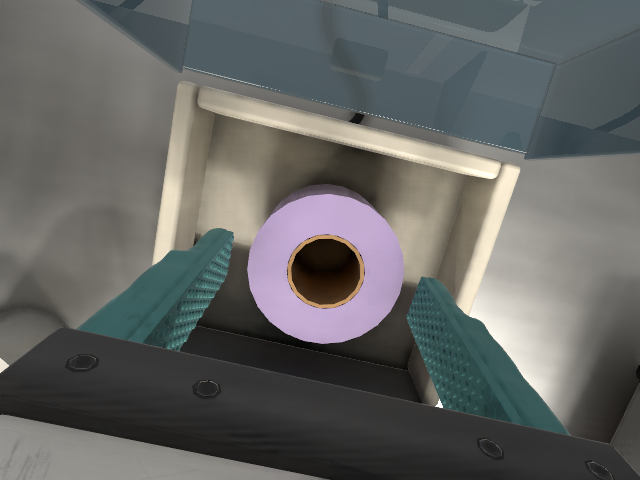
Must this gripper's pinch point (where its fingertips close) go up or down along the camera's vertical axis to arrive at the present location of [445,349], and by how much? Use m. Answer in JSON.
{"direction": "down", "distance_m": 0.022}

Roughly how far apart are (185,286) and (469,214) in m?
0.16

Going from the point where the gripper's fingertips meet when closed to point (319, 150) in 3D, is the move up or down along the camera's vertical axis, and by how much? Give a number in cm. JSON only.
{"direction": "up", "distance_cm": 7.0}

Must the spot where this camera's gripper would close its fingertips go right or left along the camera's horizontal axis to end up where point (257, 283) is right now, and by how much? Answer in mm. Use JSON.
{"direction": "left", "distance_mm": 32}

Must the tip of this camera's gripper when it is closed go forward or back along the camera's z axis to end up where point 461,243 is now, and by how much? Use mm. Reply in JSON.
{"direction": "forward", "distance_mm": 28}

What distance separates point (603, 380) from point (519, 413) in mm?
293

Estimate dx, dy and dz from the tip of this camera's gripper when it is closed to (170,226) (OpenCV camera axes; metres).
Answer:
(-0.077, -0.024, 0.008)

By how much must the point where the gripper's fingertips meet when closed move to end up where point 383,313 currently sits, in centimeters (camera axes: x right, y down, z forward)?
(3.0, 1.9, 0.6)

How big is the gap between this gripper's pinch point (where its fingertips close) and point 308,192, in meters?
0.04

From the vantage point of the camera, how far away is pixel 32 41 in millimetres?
255

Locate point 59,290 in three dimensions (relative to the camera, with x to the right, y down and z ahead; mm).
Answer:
(-201, 39, 295)

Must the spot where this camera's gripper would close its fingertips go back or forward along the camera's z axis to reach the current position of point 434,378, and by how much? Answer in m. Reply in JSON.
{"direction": "back", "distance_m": 0.042}

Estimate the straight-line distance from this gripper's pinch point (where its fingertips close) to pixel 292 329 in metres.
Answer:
0.03

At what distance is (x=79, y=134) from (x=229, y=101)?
0.15 metres

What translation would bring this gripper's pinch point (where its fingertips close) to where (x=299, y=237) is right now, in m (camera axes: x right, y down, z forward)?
(-0.011, -0.019, -0.003)

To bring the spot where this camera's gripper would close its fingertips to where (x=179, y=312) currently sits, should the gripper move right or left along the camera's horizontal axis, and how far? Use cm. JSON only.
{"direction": "left", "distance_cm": 4.4}

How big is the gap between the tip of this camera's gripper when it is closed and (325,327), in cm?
2.7

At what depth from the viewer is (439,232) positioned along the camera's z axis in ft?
0.77

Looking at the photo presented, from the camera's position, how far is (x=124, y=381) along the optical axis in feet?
0.20

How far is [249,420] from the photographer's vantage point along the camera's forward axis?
6.0 centimetres
